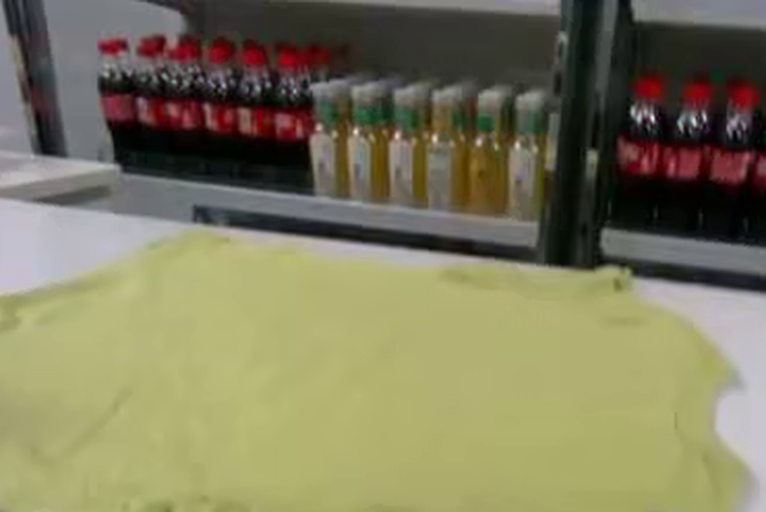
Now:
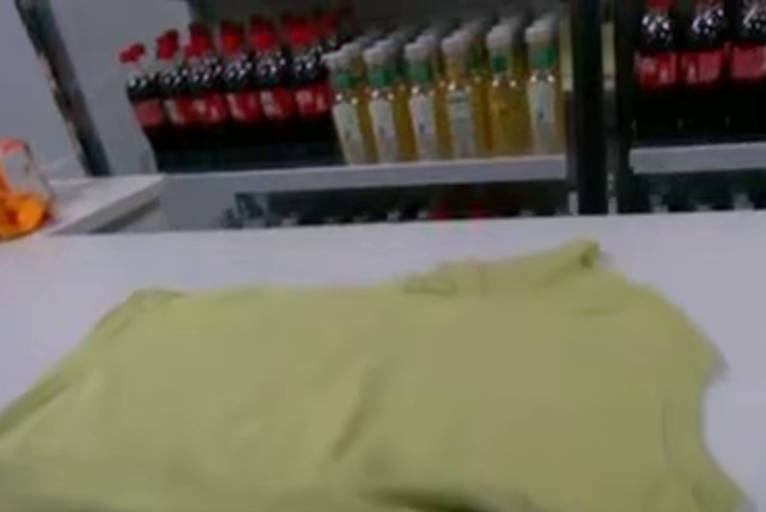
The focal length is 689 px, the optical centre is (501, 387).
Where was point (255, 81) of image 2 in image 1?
[236, 97]
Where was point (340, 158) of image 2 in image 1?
[310, 188]
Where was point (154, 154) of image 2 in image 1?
[113, 148]
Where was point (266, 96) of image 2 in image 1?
[244, 113]
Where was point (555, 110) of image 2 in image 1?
[534, 179]
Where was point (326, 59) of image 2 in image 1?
[313, 88]
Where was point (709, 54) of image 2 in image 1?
[690, 152]
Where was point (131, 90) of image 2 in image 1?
[104, 81]
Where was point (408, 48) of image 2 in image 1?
[398, 94]
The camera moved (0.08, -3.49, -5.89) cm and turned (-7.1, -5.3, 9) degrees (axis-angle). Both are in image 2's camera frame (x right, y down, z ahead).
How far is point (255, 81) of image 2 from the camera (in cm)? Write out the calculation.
Match in image 1: (236, 97)
Lens distortion: small
With the camera's turn undone = (236, 97) rotated by (7.1, 5.3, -9) degrees = (245, 46)
Parallax in y = 46 − 81 = -35 px
Pixels from centre = 46 − 387 = -341 px
Depth = (focal length × move down − pixels from centre × move ahead) ÷ parallax = (689 × (-3.49) − (-341) × (-5.89)) ÷ (-35) = (-2404.61 − 2008.49) ÷ (-35) = -4413.1 ÷ (-35) = 126.1 cm
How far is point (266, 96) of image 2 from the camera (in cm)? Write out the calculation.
Match in image 1: (244, 113)
Lens distortion: small
With the camera's turn undone = (244, 113) rotated by (7.1, 5.3, -9) degrees = (256, 61)
Parallax in y = 61 − 96 = -35 px
Pixels from centre = 61 − 387 = -326 px
Depth = (focal length × move down − pixels from centre × move ahead) ÷ parallax = (689 × (-3.49) − (-326) × (-5.89)) ÷ (-35) = (-2404.61 − 1920.14) ÷ (-35) = -4324.75 ÷ (-35) = 123.6 cm
